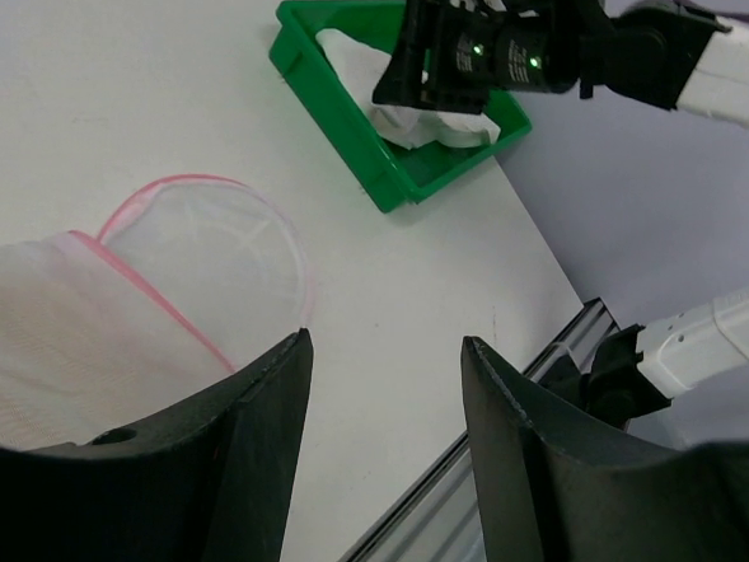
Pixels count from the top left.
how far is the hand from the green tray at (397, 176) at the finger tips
approx. 38.2 cm
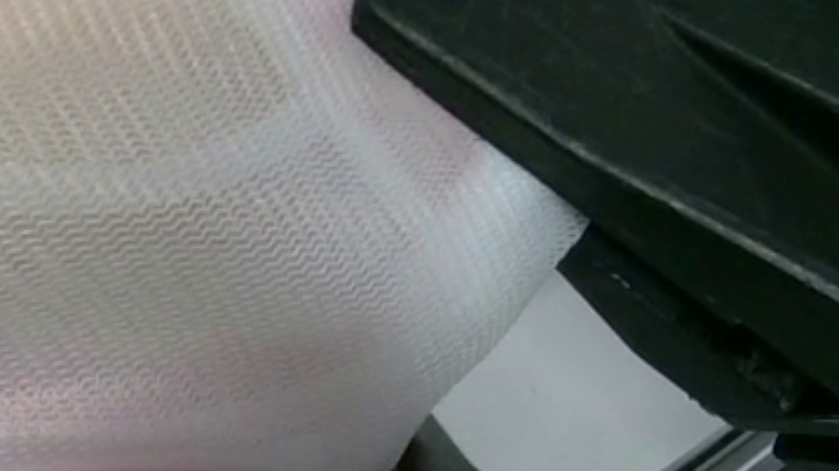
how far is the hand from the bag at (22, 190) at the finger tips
approx. 7.2 cm
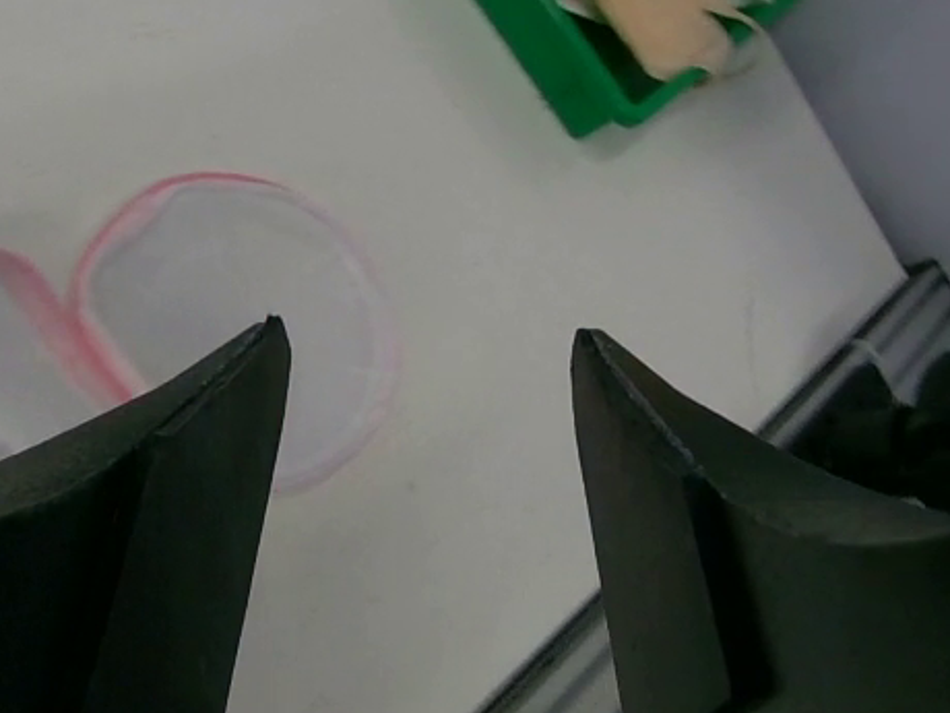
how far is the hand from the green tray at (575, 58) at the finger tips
approx. 40.3 cm
